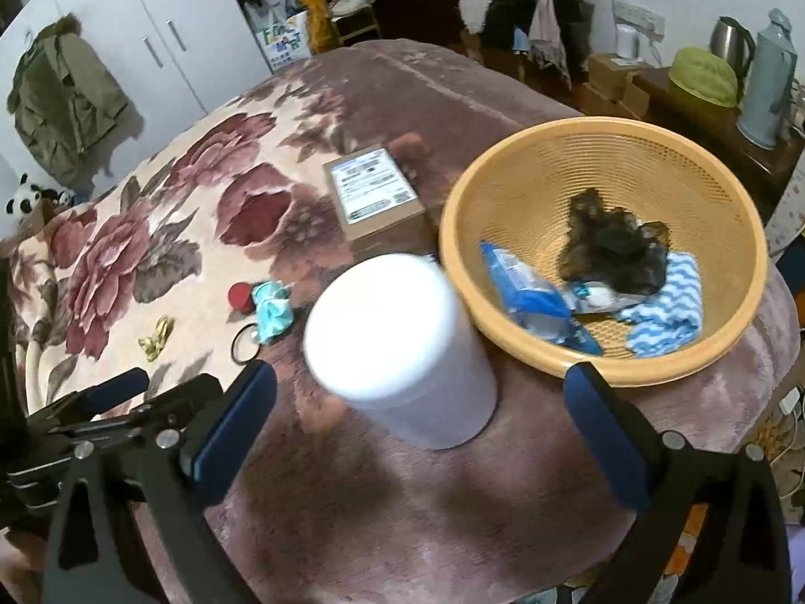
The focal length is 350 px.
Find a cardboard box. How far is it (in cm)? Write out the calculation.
Position in the image: (381, 214)
Edges: (339, 220), (416, 195)
Span in pixels = √((416 − 339)² + (220 − 195)²) = 81 px
Real span ≈ 8.5 cm
Distance = focal length × real span / span in pixels = 350 × 8.5 / 81 = 36.7 cm
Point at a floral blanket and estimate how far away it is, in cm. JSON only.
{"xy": [334, 512], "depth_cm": 24.2}
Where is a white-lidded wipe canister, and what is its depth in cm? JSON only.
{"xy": [390, 341], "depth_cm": 17.8}
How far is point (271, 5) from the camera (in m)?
1.24
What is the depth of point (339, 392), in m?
0.18
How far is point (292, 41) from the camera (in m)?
1.34
